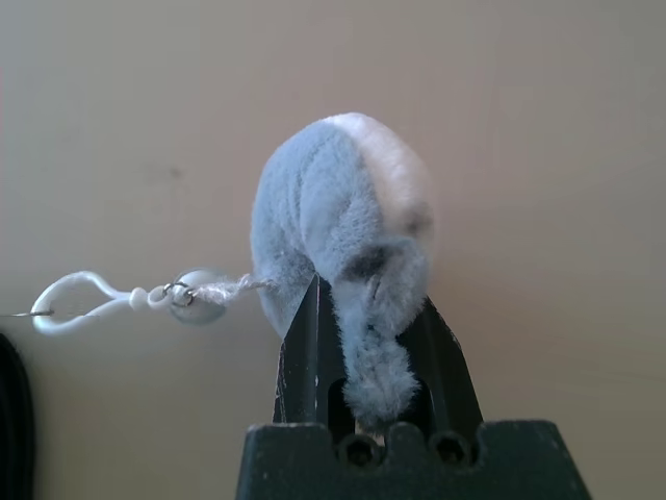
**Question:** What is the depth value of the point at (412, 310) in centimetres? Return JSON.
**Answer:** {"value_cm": 8.8}

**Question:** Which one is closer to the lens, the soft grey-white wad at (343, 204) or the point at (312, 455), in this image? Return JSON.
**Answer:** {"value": "point at (312, 455)"}

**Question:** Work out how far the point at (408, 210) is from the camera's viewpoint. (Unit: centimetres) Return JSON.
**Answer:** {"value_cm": 8.9}

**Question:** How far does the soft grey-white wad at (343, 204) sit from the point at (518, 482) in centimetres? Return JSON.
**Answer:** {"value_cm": 6.1}

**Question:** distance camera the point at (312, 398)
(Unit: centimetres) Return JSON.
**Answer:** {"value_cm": 7.6}

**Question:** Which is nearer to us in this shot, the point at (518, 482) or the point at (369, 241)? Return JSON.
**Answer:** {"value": "point at (518, 482)"}

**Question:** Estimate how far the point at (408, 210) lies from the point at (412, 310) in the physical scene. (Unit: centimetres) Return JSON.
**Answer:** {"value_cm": 2.2}

